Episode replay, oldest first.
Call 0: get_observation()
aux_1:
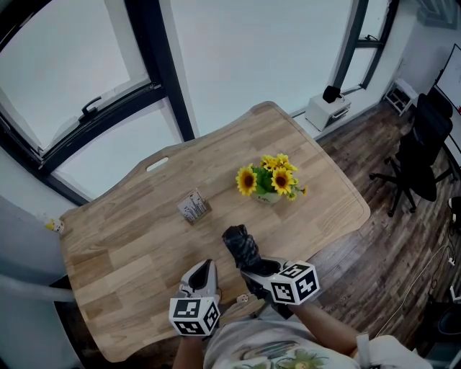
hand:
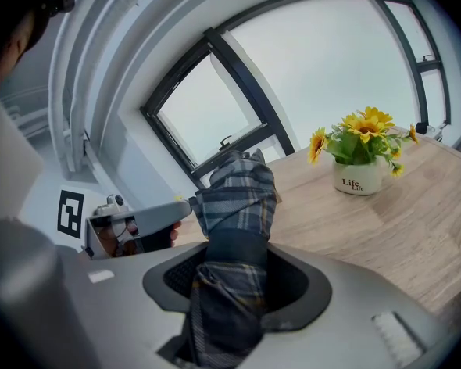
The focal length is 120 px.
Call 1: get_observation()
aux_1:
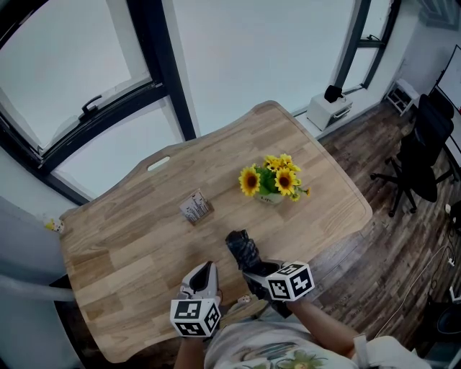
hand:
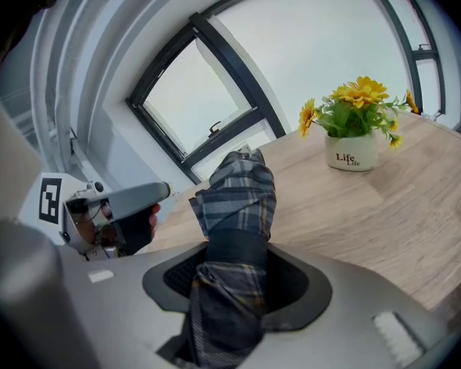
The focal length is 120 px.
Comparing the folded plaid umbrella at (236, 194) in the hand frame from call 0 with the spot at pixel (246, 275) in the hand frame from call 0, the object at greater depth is the folded plaid umbrella at (236, 194) in the hand frame from call 0.
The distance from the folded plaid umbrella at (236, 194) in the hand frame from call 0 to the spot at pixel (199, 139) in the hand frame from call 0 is 106.9 cm.
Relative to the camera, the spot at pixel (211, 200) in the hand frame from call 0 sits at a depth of 9.6 cm.
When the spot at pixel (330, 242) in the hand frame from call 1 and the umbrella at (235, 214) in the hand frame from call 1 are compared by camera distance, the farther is the spot at pixel (330, 242) in the hand frame from call 1.
